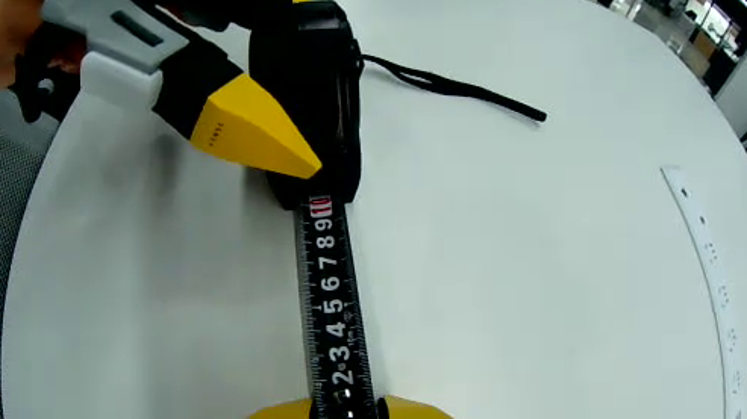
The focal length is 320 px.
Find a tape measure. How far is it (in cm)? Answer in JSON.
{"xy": [344, 403], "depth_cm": 10.8}
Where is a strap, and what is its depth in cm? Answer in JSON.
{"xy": [423, 79], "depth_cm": 20.2}
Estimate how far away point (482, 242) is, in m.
0.153
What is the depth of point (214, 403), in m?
0.123
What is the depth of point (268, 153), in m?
0.107
